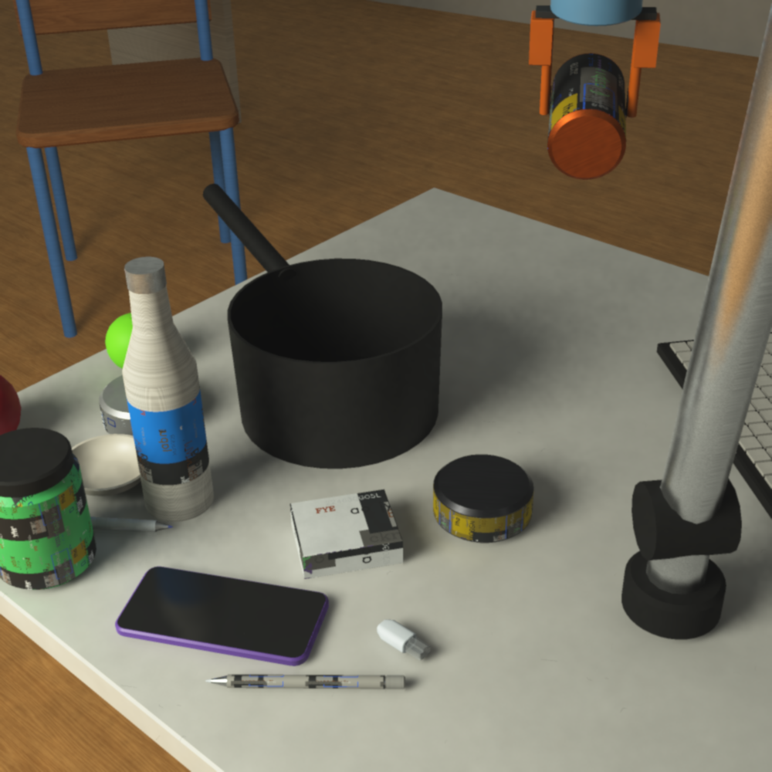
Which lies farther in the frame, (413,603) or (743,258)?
(413,603)

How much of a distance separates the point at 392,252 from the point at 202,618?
2.140 ft

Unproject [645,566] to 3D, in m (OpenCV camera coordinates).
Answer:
(0.198, 0.138, 0.857)

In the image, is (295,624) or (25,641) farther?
(25,641)

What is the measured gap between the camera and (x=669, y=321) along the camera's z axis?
48.71 inches

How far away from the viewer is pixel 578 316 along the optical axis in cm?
125.1

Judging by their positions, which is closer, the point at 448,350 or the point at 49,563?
the point at 49,563

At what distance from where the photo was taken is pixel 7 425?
3.377 feet

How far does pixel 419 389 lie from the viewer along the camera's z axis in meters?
1.019

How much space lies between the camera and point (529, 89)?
375.4 centimetres

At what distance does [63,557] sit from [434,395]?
367mm

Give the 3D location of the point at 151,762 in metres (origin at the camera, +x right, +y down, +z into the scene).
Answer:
(-0.312, 0.502, 1.496)

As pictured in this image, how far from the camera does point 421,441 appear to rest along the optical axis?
1058 millimetres

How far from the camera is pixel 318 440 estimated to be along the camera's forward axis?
100.7 centimetres

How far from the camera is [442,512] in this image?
3.072ft

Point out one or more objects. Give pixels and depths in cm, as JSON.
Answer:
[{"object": "plug", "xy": [402, 639], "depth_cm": 82.9}, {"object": "pen", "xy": [310, 681], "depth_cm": 80.2}]

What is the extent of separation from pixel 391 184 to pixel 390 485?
7.235 feet

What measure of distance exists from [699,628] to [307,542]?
1.013ft
